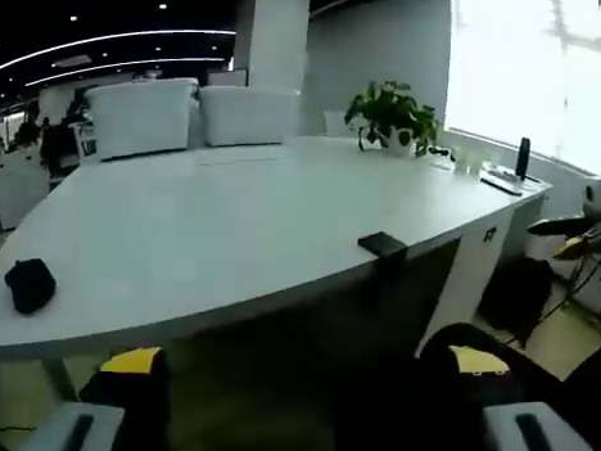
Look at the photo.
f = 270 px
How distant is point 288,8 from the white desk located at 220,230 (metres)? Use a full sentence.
The estimated distance from point 288,8 to the white desk located at 220,230 is 3.431 metres.
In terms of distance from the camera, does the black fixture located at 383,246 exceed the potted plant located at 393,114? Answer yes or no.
no
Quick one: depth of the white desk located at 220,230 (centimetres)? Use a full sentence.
In this image, the depth of the white desk located at 220,230 is roughly 35.5 centimetres.
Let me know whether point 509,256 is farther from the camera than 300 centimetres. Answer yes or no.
no
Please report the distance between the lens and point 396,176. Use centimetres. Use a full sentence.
Point 396,176 is at a depth of 71.0 centimetres.
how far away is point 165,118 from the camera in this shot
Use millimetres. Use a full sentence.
Point 165,118 sits 846 millimetres from the camera.
